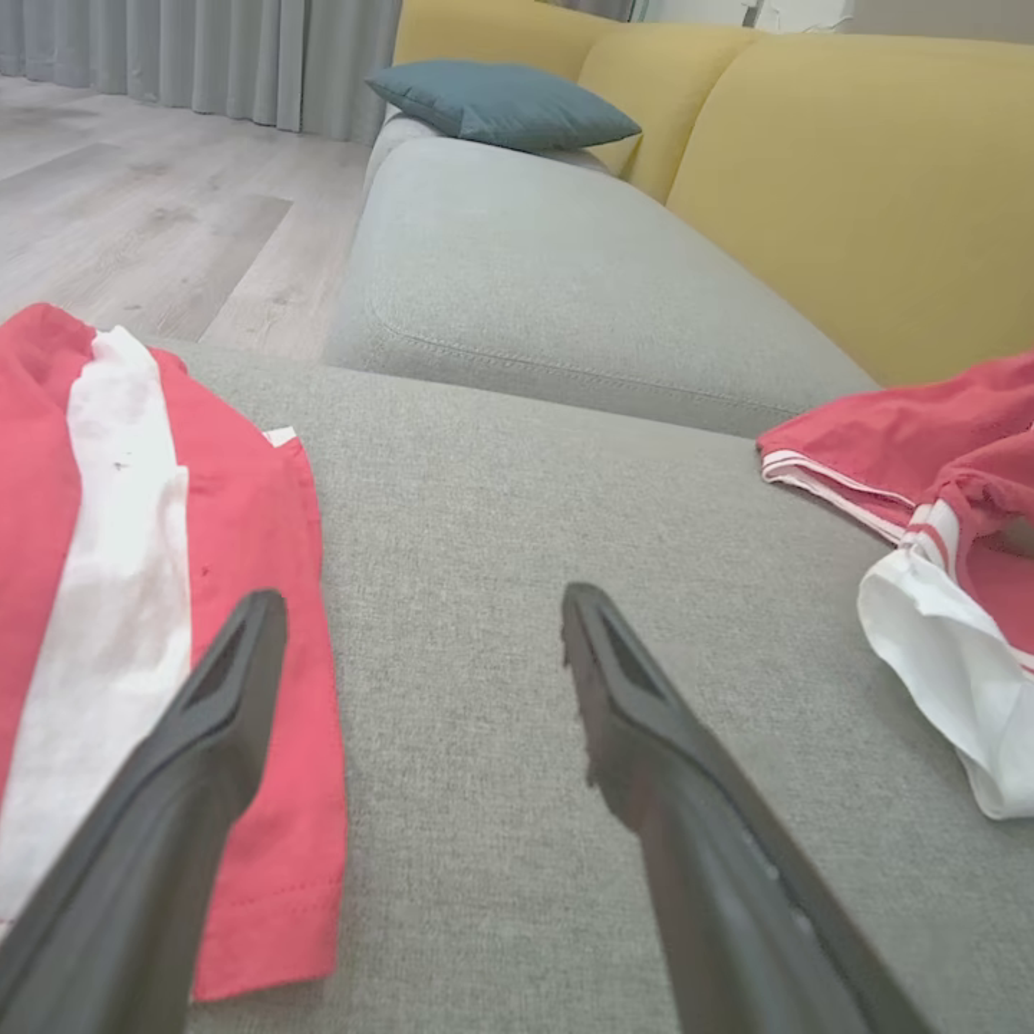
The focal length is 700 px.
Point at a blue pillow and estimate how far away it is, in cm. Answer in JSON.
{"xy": [506, 105], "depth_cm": 145.5}
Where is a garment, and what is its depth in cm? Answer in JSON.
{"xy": [20, 550], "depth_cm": 16.8}
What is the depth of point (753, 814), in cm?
6.6
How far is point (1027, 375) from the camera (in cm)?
33.1
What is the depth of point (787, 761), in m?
0.219
